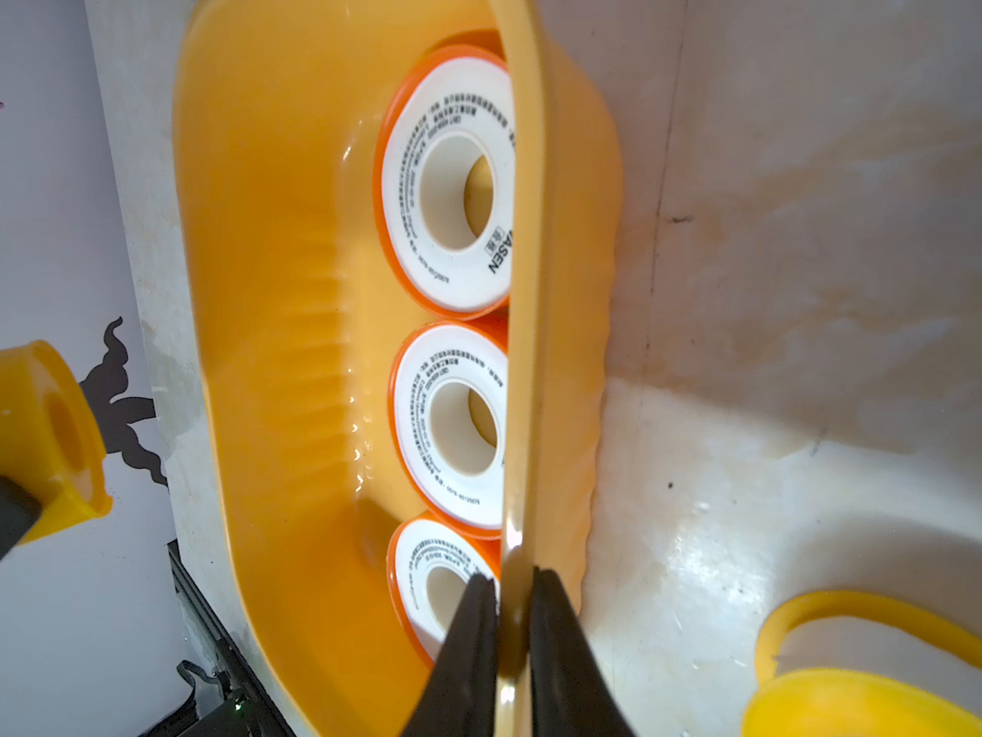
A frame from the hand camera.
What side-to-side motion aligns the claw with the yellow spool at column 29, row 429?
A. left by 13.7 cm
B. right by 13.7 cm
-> A. left by 13.7 cm
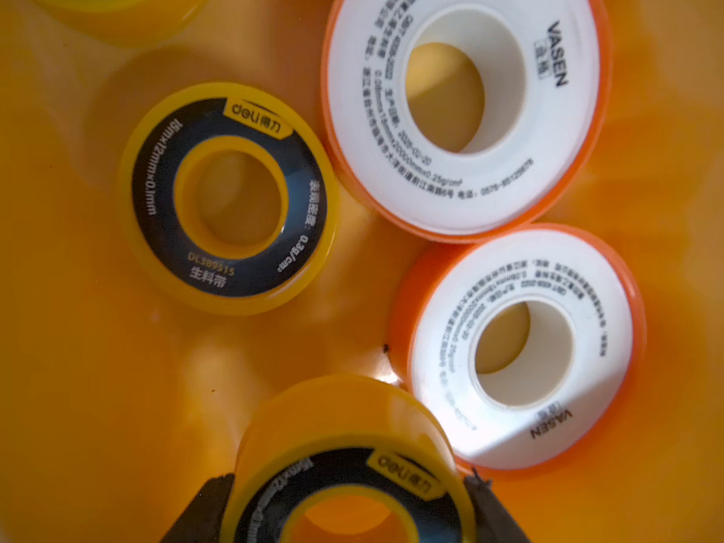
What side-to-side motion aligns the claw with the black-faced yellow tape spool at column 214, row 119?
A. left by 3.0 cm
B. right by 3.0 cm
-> A. left by 3.0 cm
